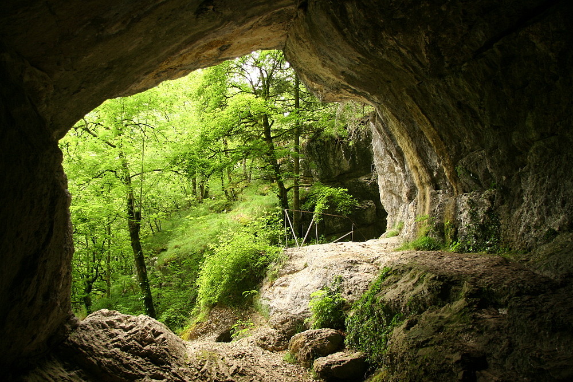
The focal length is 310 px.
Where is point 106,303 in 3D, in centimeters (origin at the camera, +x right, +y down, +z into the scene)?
(-627, 393, 1072)

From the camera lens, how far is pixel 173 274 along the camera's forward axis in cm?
1363

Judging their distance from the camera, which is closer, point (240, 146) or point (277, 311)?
point (277, 311)

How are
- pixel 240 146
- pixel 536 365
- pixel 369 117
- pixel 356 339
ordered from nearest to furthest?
pixel 536 365
pixel 356 339
pixel 369 117
pixel 240 146

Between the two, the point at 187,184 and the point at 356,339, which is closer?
the point at 356,339

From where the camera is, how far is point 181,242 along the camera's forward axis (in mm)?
13219

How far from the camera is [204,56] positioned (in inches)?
212

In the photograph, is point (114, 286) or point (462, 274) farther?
point (114, 286)

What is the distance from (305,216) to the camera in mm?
15422

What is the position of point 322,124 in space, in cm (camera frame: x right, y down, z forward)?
(153, -279, 1294)

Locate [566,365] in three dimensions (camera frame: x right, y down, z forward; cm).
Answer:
(231, 143, 253)

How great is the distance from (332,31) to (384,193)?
7.20 m

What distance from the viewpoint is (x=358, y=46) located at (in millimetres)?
5188

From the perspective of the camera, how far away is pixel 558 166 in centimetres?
396

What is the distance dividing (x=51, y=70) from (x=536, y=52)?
568cm

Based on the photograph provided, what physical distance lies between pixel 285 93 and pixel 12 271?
43.9 ft

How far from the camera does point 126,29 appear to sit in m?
3.55

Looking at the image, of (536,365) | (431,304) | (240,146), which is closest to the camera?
(536,365)

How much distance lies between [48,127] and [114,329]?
9.62 feet

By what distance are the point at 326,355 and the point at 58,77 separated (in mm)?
5473

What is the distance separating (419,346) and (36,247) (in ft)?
15.4

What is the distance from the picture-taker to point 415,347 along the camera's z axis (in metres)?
3.76

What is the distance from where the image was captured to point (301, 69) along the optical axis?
7.01 metres
